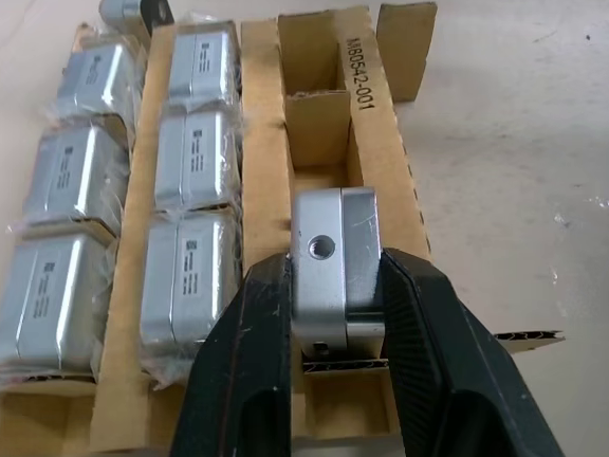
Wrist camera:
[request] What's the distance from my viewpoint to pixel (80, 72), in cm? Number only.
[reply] 16.1
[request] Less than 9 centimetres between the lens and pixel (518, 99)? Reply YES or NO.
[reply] NO.
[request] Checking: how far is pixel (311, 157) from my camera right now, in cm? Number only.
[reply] 17.7
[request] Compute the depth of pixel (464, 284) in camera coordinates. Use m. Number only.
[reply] 0.159
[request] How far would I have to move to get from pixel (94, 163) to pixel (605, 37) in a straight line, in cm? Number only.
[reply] 26.2
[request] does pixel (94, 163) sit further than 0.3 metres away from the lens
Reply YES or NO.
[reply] NO.
